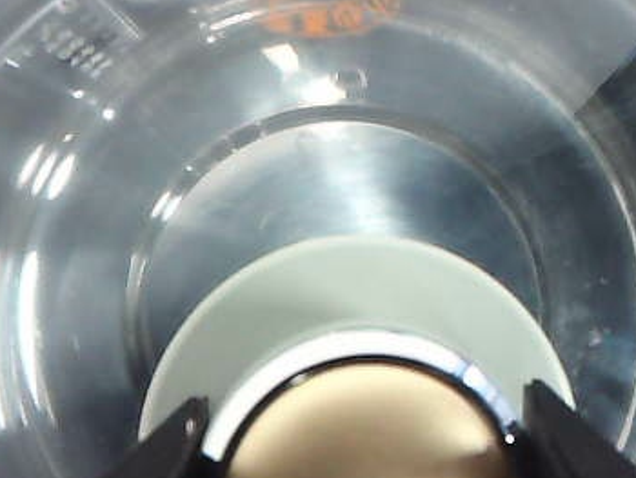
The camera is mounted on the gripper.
Prompt: How far back from the lens is the spot at column 104, row 60 (millimetres)? Leave out the unit.
Response: 208

Prompt: How far does the camera sit from the spot at column 31, row 119 (millimetres)? Leave out the unit.
Response: 206

Prompt: The spot at column 33, row 224 — depth (millimetres)? Leave out the unit.
Response: 232

Prompt: Depth to the spot at column 498, row 262, please. (in millimetres) Leave out the unit.
Response: 274

Prompt: Guess how far the spot at column 606, row 389 is from the lens. (in millimetres) Leave out the unit.
Response: 261

Prompt: The spot at column 575, row 157 — depth (millimetres)? Leave out the unit.
Response: 255

